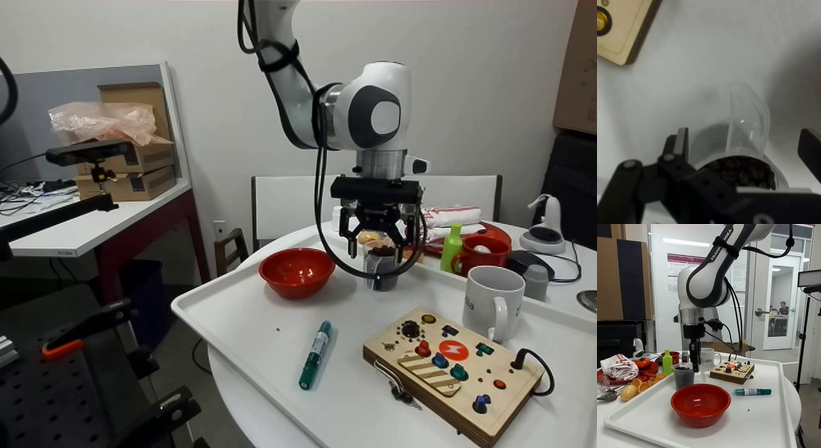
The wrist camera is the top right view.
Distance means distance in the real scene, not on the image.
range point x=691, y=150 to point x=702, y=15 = 13.4 centimetres
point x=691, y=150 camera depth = 24.1 centimetres
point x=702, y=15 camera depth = 21.1 centimetres
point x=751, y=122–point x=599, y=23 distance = 15.8 centimetres
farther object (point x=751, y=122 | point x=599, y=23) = Point x=751, y=122
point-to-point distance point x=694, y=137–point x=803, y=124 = 11.4 centimetres
